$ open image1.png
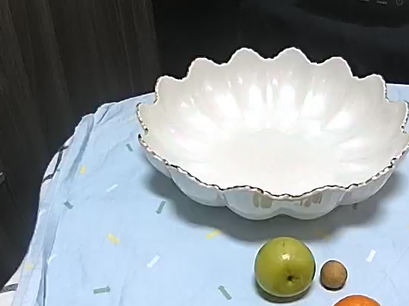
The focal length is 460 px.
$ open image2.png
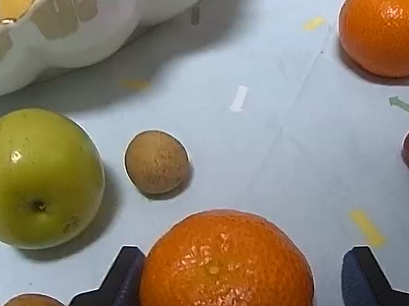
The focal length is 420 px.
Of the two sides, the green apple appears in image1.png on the right.
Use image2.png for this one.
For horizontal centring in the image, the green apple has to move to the right.
